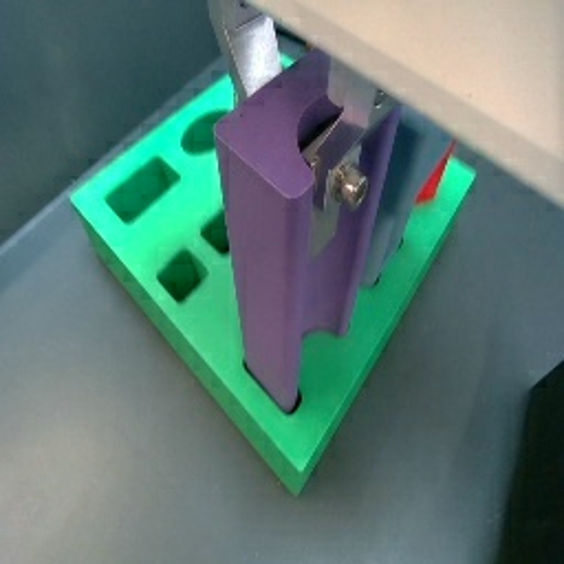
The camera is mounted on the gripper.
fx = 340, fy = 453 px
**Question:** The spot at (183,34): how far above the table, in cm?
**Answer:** 3.6 cm

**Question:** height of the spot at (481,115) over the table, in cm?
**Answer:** 19.7 cm

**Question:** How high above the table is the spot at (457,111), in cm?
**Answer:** 19.5 cm

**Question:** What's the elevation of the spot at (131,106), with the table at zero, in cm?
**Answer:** 1.7 cm

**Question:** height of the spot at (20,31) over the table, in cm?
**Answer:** 9.5 cm

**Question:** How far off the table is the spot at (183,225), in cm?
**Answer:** 5.2 cm

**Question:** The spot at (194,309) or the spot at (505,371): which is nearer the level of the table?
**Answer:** The spot at (505,371)

